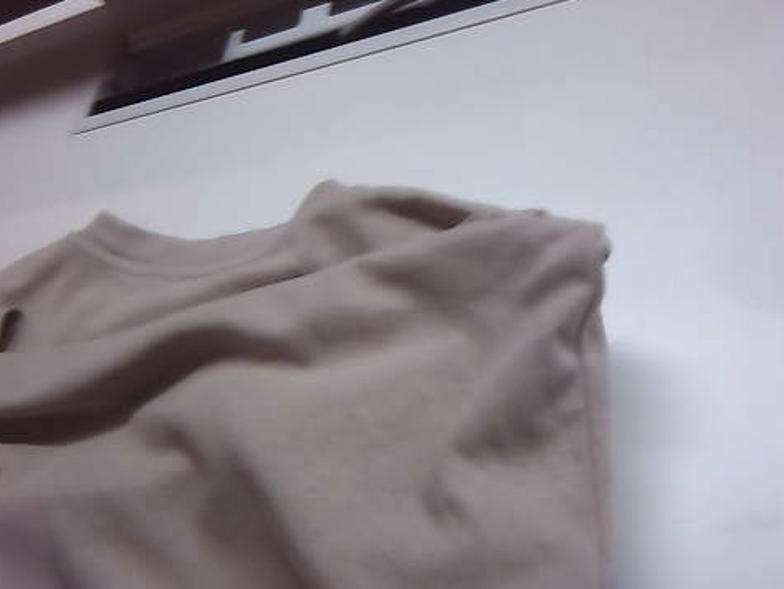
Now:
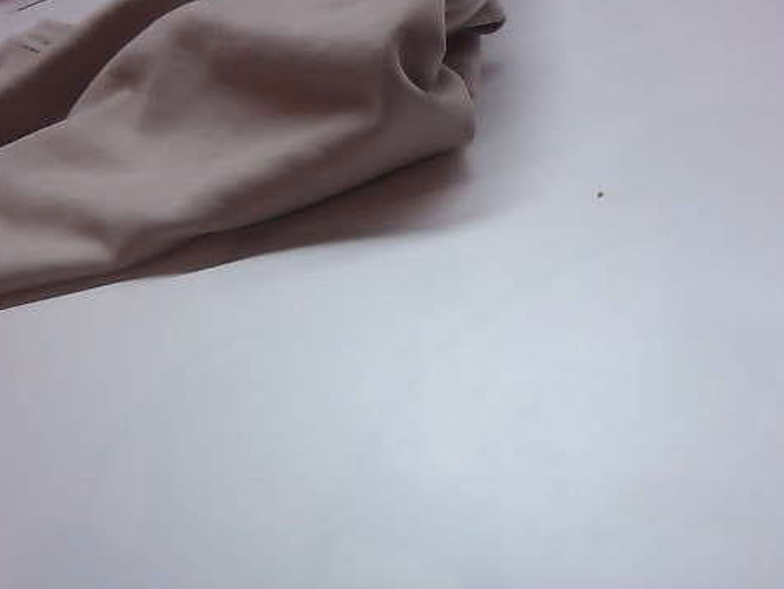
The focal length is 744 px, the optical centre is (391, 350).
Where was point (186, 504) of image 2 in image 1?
out of view
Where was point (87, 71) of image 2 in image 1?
[146, 387]
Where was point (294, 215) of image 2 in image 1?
out of view
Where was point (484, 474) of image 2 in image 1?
out of view
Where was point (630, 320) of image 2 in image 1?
out of view
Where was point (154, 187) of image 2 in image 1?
out of view
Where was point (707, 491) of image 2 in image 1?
out of view
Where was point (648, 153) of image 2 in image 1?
out of view
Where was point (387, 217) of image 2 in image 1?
out of view
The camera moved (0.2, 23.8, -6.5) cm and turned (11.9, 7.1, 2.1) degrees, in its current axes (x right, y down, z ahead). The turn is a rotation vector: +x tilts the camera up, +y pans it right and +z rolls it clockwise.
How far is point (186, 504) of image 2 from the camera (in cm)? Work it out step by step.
In image 1: out of view, so can't triangulate
Depth by eye ≈ 21.3 cm
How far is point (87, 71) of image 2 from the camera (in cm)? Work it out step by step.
In image 1: (146, 387)
Lens distortion: small
With the camera's turn undone = (146, 387) rotated by (-11.9, -7.1, -2.1) degrees = (32, 564)
Parallax in y = 564 - 71 = 493 px
Pixels from centre = 564 - 350 = 214 px
Depth = (focal length × move down - pixels from centre × move ahead) / parallax = (744 × 23.8 - 214 × (-6.5)) / 493 = (17707.2 - (-1391)) / 493 = 19098.2 / 493 = 38.7 cm
